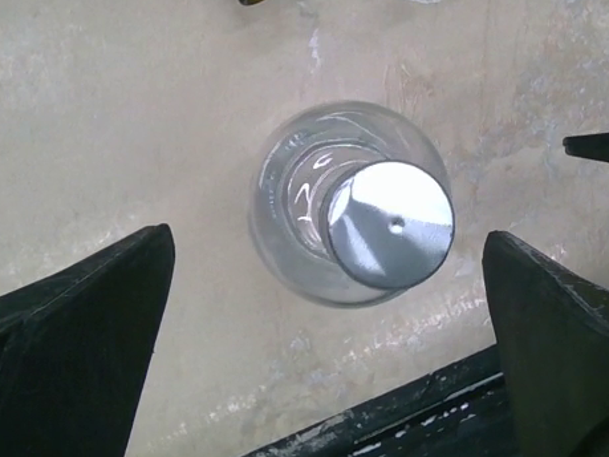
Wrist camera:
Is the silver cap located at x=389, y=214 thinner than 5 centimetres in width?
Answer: yes
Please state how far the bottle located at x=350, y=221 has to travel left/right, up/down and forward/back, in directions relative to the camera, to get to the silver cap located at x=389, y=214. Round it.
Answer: 1 centimetre to the right, 0 centimetres up, 0 centimetres forward
